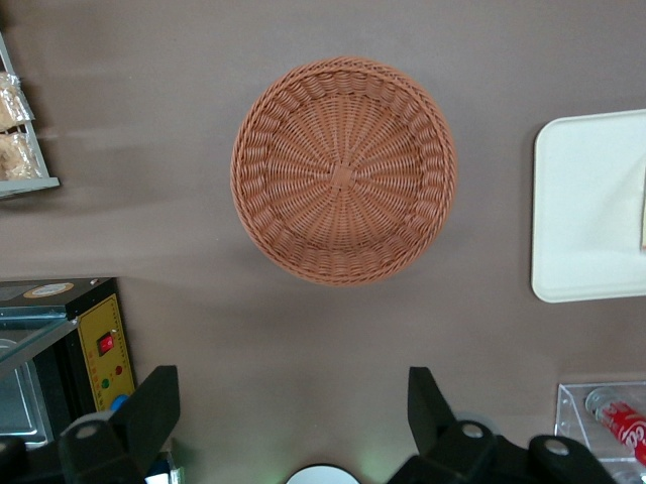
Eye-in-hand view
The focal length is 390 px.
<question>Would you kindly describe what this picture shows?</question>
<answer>A robot gripper's camera looks down on a grey surface with a wicker basket in the middle, surrounded by a white tray, a black and yellow machine, a red can or bottle in a clear holder, and some wrapped packages.</answer>
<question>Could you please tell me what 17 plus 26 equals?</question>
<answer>It equals 43</answer>
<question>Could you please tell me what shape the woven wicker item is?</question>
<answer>The woven wicker item is round.</answer>
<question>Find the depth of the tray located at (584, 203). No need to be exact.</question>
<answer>0.55 m</answer>
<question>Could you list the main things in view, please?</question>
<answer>Basket, white tray, black-and-yellow machine, red drink, wrapped packages, gripper</answer>
